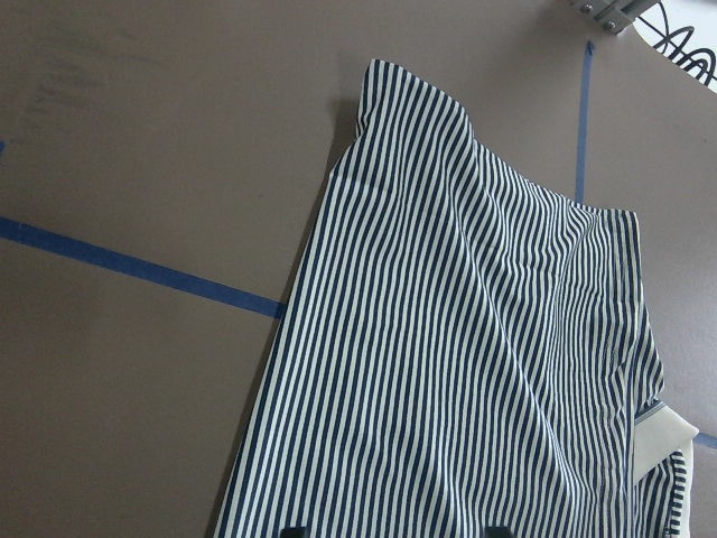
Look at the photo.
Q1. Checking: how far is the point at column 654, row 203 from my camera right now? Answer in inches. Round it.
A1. 20 inches

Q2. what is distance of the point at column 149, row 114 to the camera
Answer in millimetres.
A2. 298 millimetres

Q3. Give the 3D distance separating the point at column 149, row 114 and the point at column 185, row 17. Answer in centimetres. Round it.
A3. 7 centimetres

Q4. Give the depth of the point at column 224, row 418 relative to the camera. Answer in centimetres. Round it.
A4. 28 centimetres

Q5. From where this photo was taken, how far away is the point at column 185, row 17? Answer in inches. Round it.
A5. 13 inches

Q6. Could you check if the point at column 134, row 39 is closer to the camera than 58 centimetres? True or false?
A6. True

